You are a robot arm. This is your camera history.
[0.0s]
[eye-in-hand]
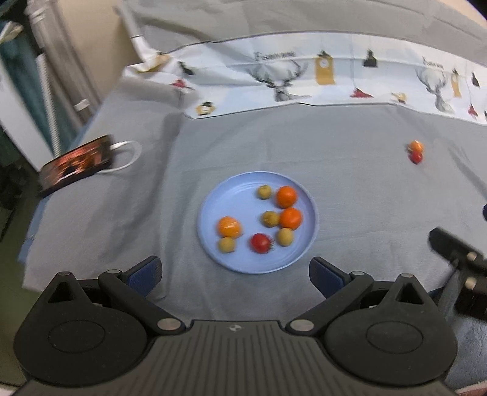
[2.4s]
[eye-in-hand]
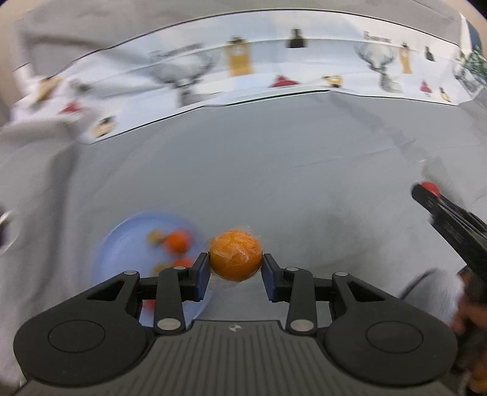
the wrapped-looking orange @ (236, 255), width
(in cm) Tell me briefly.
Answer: roughly 3.3cm
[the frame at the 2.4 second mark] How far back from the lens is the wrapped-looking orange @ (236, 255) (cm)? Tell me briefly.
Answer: 13.3cm or so.
